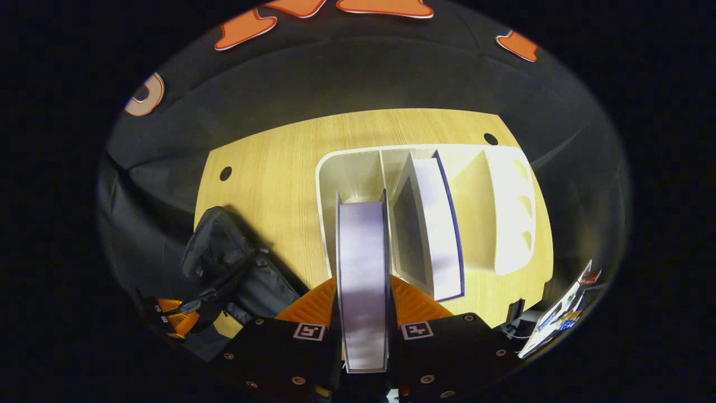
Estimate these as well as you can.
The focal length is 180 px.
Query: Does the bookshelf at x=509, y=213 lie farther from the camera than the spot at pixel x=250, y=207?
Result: no
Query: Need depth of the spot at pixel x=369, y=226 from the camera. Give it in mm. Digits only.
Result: 134
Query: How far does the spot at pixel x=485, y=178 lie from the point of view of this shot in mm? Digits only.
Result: 225
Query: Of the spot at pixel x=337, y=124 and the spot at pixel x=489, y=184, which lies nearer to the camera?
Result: spot at pixel x=489, y=184
